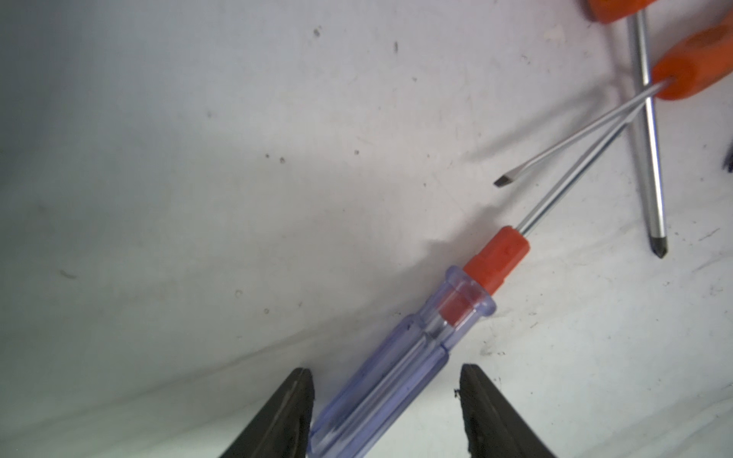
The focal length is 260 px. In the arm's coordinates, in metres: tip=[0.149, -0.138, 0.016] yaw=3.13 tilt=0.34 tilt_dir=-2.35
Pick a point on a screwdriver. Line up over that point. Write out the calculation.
Screwdriver: pixel (401, 368)
Spot straight below the gripper: (377, 374)
Offset right in the picture ≈ 0.006 m
Offset up in the picture ≈ 0.009 m
Picture right, in the arm's axes = (cos(yaw), sin(yaw)) = (cos(3.13), sin(3.13)) = (-1.000, 0.012)
Picture up, in the arm's axes = (-sin(yaw), cos(yaw)) = (-0.012, -1.000)
Move = offset right × picture right + offset up × picture up = 0.006 × (-1.000, 0.012) + 0.009 × (-0.012, -1.000) = (-0.006, -0.009) m
Target = tip + move = (0.149, -0.138) + (-0.006, -0.009) = (0.143, -0.147) m
Distance to move = √((-0.006)² + (-0.009)²) = 0.011 m
Lined up to begin with (within 0.02 m)? 0.011 < 0.02, so yes
